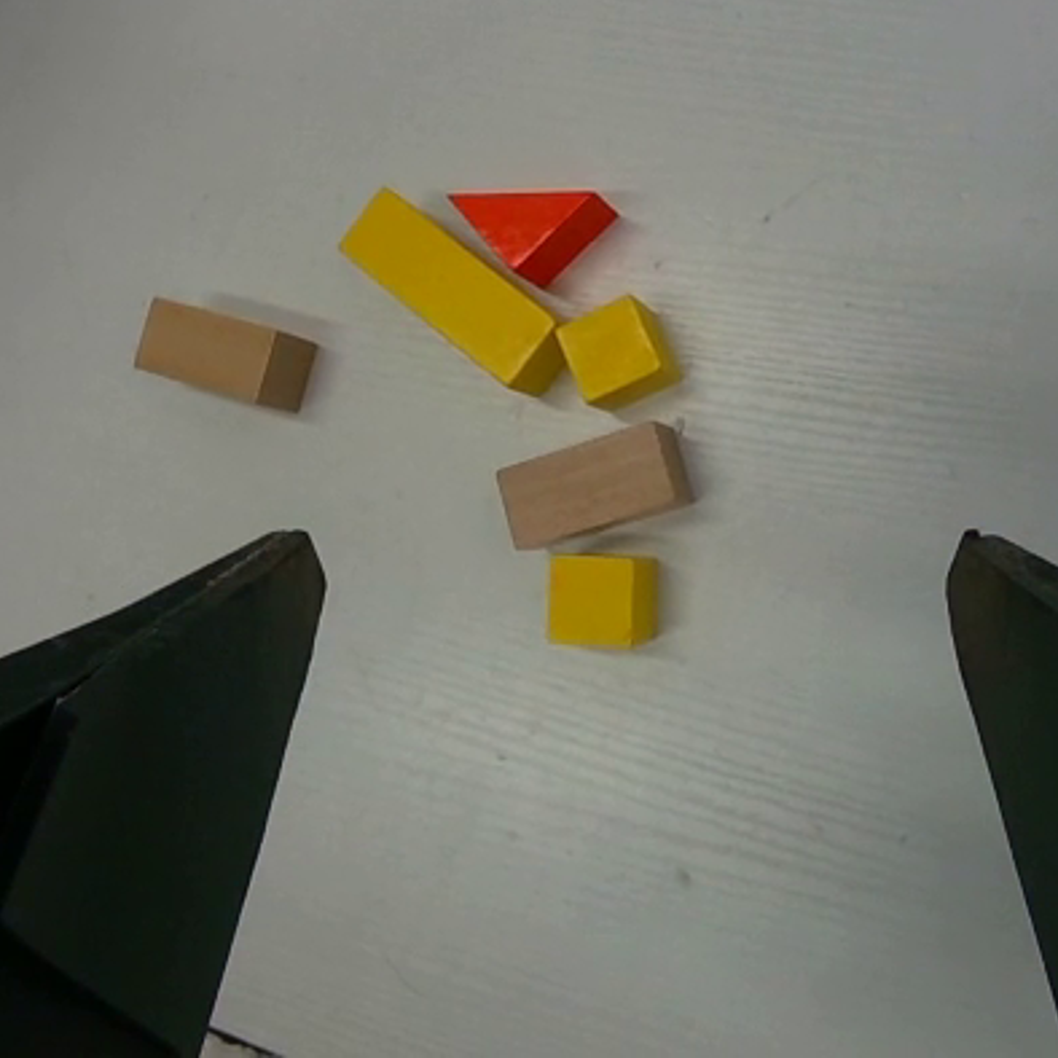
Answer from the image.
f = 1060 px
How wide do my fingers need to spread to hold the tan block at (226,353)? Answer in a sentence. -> To grasp the tan block at (226,353), the gripper must open about 0.025 meters.
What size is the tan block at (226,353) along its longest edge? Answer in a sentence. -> The maximum extent of the tan block at (226,353) is roughly 0.056 meters.
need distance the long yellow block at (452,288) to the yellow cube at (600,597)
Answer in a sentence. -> The long yellow block at (452,288) and the yellow cube at (600,597) are 0.102 meters apart.
